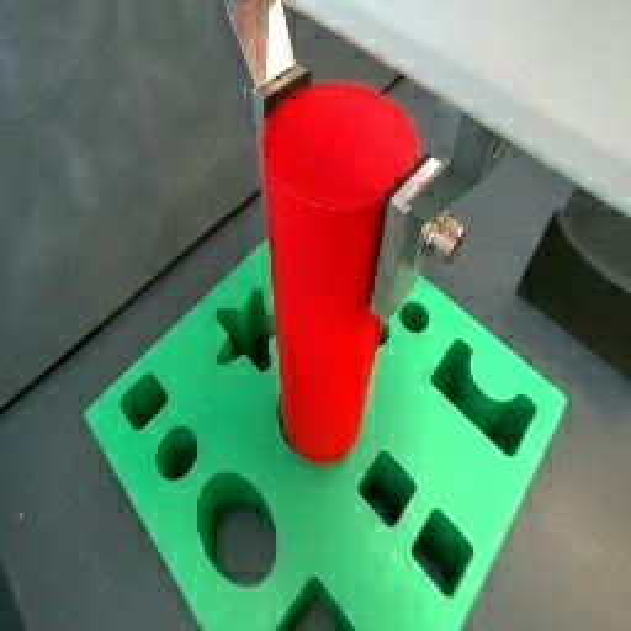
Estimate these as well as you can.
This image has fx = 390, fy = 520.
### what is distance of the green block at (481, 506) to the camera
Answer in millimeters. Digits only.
225

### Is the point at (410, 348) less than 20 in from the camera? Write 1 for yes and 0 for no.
1

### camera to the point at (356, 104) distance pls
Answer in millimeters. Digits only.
134

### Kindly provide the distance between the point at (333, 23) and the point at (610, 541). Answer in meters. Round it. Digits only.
0.31

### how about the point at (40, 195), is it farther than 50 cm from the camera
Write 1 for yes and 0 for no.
0

